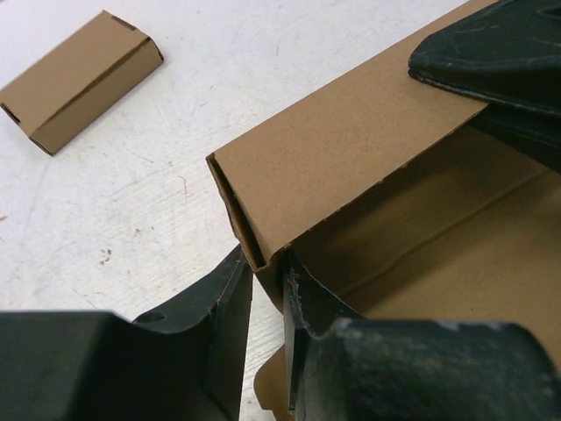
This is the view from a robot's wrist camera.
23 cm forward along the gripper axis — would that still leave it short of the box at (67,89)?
no
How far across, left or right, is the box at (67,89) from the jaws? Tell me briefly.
Best guess: 17.5 cm to the left.
